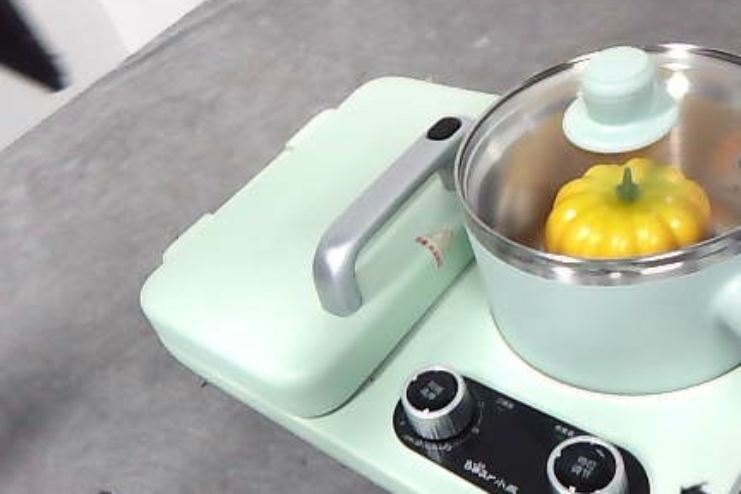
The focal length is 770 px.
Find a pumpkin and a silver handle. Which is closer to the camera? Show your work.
Pumpkin: pixel (637, 208), depth ≈ 36.9 cm
Silver handle: pixel (427, 156), depth ≈ 42.5 cm
Compare the depths: 36.9 < 42.5
Answer: pumpkin
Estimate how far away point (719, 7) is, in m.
0.664
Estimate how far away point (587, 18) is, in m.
0.712
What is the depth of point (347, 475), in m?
0.456
